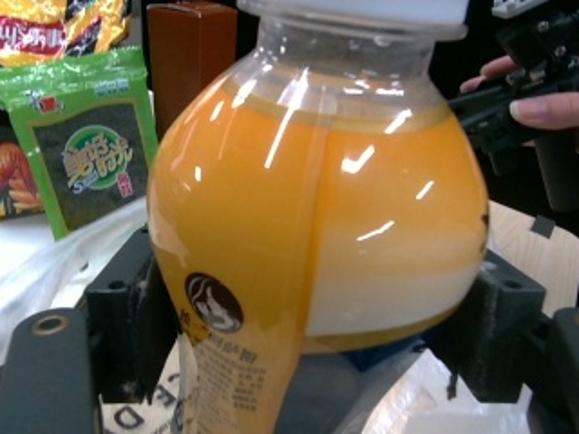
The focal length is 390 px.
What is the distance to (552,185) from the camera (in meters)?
0.300

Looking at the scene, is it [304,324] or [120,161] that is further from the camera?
[120,161]

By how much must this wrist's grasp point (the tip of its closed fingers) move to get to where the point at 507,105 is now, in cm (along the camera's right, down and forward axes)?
(13.5, -7.8, 14.2)

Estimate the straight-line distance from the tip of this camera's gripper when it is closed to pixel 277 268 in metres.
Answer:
0.056

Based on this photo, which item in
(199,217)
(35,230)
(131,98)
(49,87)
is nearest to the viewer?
(199,217)

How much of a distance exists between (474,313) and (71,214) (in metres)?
0.307

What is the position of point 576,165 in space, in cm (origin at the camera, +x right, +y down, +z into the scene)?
(20.1, -3.6, 28.9)

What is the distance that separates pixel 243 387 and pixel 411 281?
0.036m

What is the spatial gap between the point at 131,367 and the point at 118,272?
1.8 centimetres

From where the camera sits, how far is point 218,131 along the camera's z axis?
0.061 m

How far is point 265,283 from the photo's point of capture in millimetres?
59

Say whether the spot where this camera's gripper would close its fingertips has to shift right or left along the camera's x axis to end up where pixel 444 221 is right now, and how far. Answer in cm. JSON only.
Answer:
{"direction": "right", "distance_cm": 2.2}

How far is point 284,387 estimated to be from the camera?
69mm

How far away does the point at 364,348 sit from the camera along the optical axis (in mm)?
65

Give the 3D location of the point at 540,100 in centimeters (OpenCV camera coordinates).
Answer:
(14.6, -6.8, 23.9)

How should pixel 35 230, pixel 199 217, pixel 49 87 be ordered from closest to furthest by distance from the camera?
pixel 199 217 → pixel 49 87 → pixel 35 230

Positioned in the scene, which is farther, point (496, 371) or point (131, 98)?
point (131, 98)

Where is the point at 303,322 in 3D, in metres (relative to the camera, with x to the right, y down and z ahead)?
(0.002, 0.016, 0.061)

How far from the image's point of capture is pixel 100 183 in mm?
312

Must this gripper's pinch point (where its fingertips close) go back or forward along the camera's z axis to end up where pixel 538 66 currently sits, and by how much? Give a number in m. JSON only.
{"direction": "forward", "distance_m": 0.130}

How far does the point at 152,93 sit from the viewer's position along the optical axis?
326 mm

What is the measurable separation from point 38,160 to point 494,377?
0.307 m

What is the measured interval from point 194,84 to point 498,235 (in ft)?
1.187

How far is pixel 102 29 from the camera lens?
309 millimetres

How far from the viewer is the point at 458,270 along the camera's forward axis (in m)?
0.065

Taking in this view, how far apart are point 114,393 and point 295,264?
1.77 inches

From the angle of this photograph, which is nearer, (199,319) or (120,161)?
(199,319)
